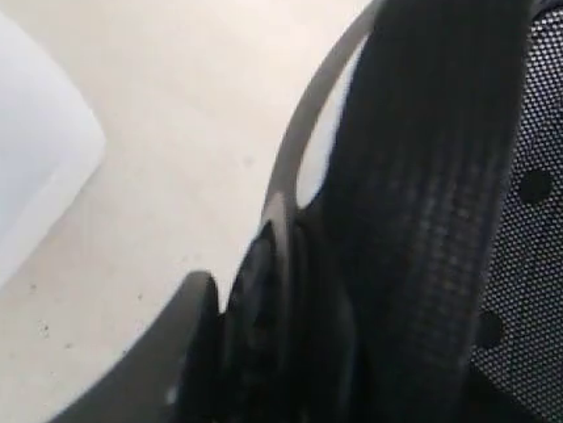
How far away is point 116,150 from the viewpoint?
313mm

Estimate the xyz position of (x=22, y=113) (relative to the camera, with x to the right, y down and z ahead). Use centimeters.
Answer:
(-10.1, -3.8, 25.2)

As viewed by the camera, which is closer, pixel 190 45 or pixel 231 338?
pixel 231 338

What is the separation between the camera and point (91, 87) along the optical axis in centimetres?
31.6

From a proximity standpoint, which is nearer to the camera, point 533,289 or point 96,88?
point 533,289

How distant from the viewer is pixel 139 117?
0.317 meters

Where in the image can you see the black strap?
[448,158]

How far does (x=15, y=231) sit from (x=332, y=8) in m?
0.191

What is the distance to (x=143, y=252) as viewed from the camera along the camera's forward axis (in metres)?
0.308

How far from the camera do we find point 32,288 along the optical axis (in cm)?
30.1

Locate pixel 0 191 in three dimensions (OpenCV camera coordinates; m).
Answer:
(-0.107, -0.008, 0.249)

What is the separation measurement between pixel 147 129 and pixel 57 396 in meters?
0.126

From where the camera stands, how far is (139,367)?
0.086m

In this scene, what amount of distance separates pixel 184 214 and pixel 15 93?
97 millimetres

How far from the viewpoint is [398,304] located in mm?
75

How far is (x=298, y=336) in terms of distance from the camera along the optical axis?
0.093 m

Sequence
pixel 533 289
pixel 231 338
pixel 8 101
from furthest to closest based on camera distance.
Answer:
1. pixel 8 101
2. pixel 533 289
3. pixel 231 338

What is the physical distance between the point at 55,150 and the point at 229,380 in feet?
0.615
